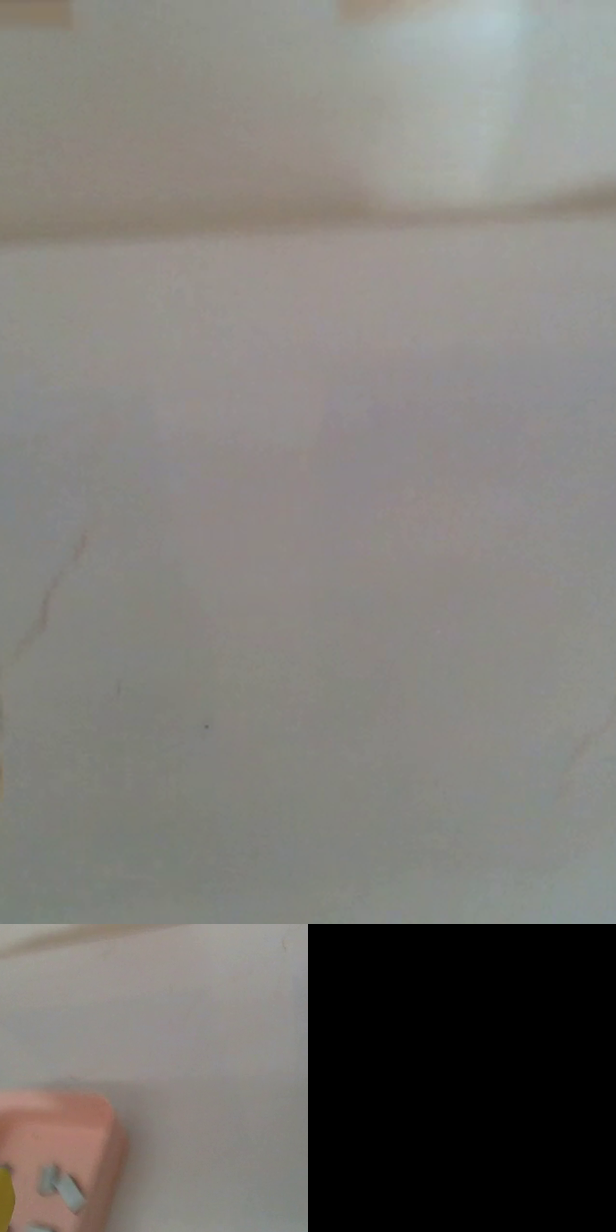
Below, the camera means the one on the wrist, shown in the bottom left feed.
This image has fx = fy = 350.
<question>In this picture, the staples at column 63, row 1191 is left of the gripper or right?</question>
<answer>left</answer>
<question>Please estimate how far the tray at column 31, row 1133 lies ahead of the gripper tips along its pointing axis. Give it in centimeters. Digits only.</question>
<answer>17.1</answer>
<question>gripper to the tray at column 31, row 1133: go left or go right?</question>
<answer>left</answer>
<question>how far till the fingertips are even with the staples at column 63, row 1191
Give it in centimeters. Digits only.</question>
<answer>11.8</answer>
